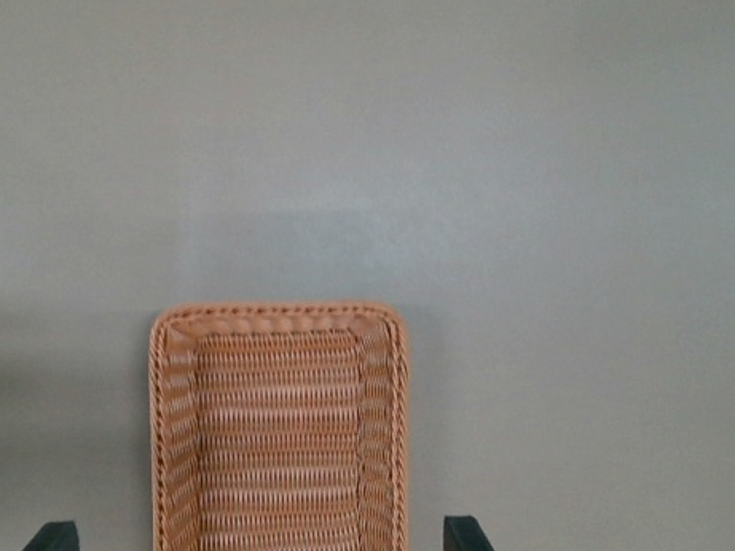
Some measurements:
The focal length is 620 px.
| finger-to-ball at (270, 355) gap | Not visible |
